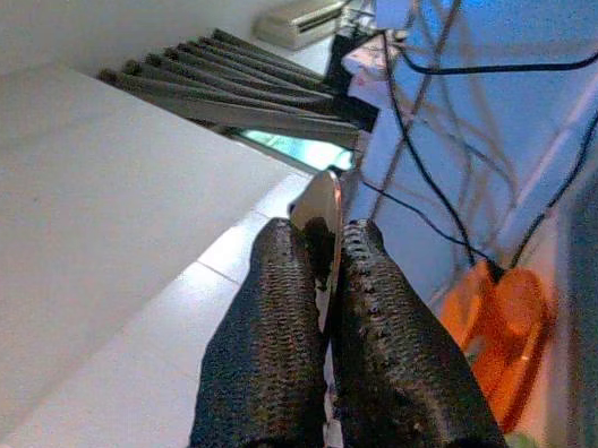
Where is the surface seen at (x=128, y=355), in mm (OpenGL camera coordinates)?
(-348, -269, -920)

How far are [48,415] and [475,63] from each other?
2.973 feet

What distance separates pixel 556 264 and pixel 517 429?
165mm

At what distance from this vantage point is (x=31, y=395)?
0.843 meters

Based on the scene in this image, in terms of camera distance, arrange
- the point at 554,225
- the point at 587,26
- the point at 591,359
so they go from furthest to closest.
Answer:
the point at 554,225 > the point at 587,26 > the point at 591,359

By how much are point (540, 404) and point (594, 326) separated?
0.071 metres

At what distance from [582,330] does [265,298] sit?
0.349 m

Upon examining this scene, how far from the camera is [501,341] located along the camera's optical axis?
427 millimetres

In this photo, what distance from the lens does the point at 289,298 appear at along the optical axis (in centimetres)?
7.0

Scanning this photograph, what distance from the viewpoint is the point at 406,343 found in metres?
0.065

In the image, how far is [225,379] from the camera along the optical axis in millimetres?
62

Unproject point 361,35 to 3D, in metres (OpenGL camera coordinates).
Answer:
(0.082, 0.245, -0.571)

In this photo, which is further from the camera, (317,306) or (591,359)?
(591,359)

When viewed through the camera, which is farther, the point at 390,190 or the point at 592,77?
the point at 390,190

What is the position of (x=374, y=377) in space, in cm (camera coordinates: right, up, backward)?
(1.1, -2.1, -6.4)

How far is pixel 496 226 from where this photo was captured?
1.922 feet

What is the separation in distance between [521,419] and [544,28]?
36.0cm

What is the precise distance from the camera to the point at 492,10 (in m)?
0.446

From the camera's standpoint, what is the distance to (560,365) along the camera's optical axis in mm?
340

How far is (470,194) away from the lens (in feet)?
1.883

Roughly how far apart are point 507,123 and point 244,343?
52.7cm

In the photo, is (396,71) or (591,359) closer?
(591,359)

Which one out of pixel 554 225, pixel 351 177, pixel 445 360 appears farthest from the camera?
pixel 351 177
